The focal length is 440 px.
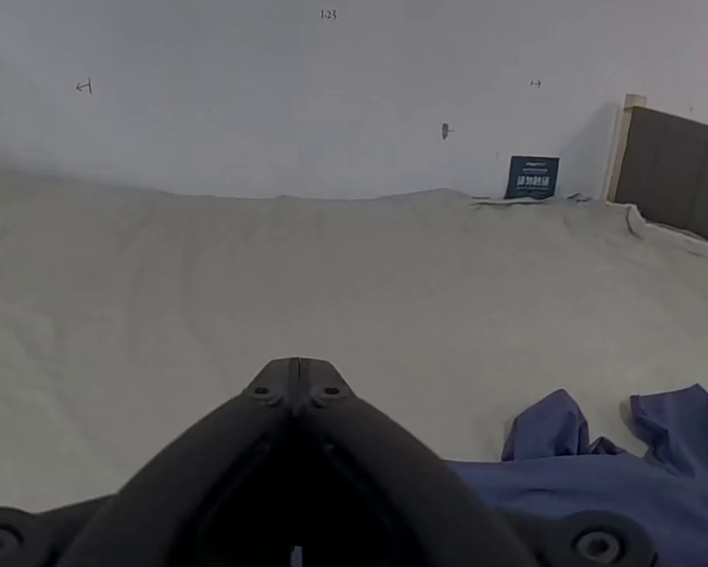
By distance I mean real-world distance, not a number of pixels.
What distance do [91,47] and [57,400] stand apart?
92.7 centimetres

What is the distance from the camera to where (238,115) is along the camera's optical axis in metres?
1.027

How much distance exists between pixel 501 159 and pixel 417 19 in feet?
1.540

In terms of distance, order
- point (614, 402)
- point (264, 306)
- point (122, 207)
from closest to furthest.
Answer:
1. point (614, 402)
2. point (264, 306)
3. point (122, 207)

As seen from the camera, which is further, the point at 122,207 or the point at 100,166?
the point at 100,166

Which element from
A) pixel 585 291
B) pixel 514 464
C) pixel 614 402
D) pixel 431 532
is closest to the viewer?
pixel 431 532

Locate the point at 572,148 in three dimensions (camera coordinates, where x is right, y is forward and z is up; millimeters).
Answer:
(691, 1232, 378)

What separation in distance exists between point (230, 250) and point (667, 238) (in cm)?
101.0

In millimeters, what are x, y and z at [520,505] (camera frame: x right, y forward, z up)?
(163, 390, -224)

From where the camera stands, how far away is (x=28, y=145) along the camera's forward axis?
963 mm

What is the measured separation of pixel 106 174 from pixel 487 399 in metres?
1.069

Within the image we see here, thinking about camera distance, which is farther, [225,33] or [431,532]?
[225,33]

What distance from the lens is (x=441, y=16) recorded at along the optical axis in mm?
979

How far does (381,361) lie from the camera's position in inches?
22.30

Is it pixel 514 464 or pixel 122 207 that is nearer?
pixel 514 464

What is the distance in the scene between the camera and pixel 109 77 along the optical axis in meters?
0.918

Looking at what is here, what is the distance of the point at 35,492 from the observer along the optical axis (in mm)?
313

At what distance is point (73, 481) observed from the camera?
1.108 ft

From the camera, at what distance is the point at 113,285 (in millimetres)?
616

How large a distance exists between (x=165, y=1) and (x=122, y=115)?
1.056 ft

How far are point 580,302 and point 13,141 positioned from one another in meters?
1.431

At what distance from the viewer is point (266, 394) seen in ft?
0.323

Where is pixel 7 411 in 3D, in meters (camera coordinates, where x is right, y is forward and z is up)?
(-0.360, 0.374, -0.165)
